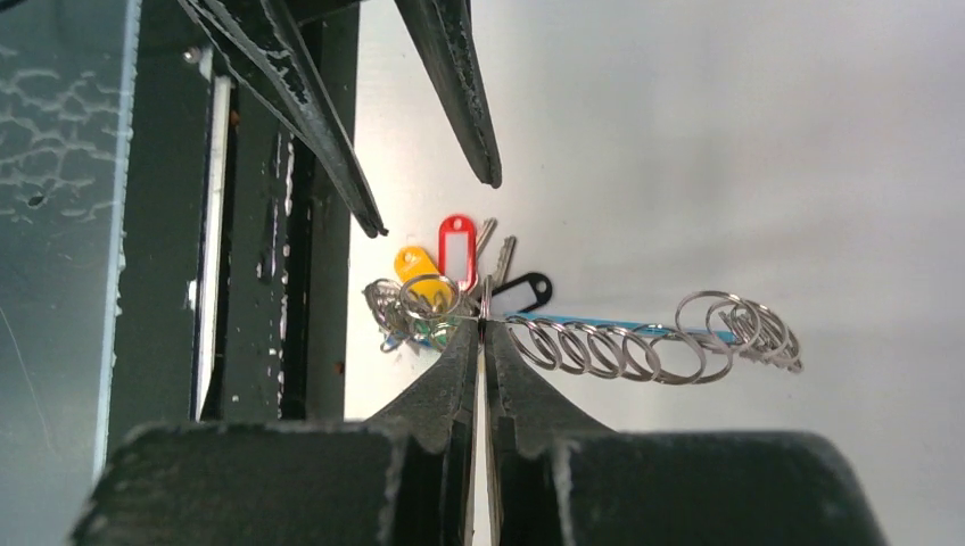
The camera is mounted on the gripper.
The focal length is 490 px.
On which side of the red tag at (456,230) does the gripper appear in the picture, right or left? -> right
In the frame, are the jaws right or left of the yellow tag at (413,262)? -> right
